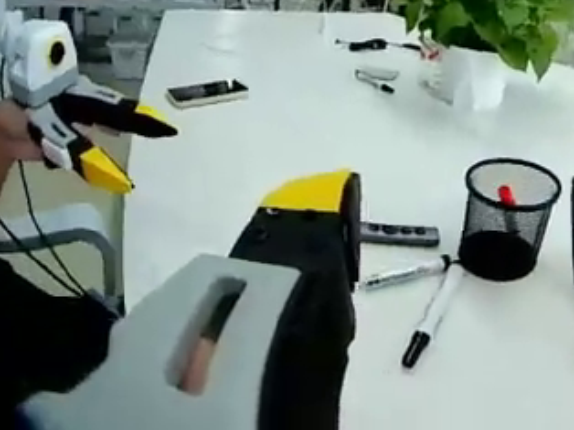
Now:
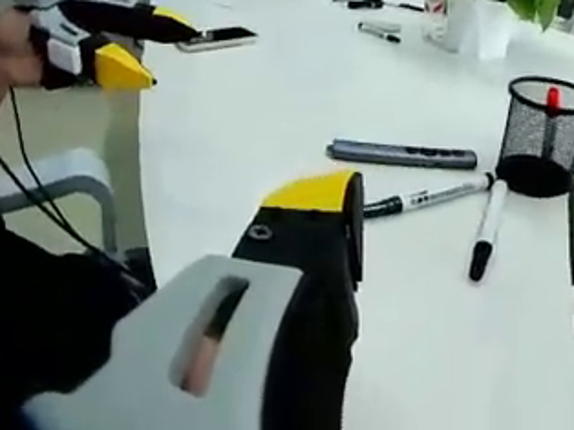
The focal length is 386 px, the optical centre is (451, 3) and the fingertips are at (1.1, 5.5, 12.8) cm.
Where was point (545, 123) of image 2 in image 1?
[503, 214]
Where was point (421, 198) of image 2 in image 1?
[372, 281]
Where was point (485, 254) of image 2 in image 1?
[422, 344]
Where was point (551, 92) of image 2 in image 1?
[502, 190]
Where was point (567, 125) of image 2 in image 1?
[525, 217]
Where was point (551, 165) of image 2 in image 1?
[517, 241]
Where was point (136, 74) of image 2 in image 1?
[118, 180]
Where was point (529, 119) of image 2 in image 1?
[486, 211]
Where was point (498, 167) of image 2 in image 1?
[460, 246]
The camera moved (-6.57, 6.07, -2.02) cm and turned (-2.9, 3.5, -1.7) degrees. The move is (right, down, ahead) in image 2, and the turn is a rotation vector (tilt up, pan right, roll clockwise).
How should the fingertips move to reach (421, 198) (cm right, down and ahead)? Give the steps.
Same point in image 1: (372, 281)
Lens distortion: too large to triangulate
Estimated depth: about 29.3 cm
Right of the camera: about -2.5 cm
Down from the camera: about 16.4 cm
Offset = (right, down, depth) - fingertips = (-2.5, 16.4, 29.3) - (1.1, 5.5, 12.8) = (-3.6, 10.9, 16.5) cm
Is that point where the fingertips would close? no
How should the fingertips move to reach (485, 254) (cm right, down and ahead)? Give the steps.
Same point in image 1: (422, 344)
Lens distortion: too large to triangulate
Estimated depth: about 23.0 cm
Right of the camera: about 2.4 cm
Down from the camera: about 17.8 cm
Offset = (right, down, depth) - fingertips = (2.4, 17.8, 23.0) - (1.1, 5.5, 12.8) = (1.3, 12.3, 10.2) cm
Is that point where the fingertips would close? no
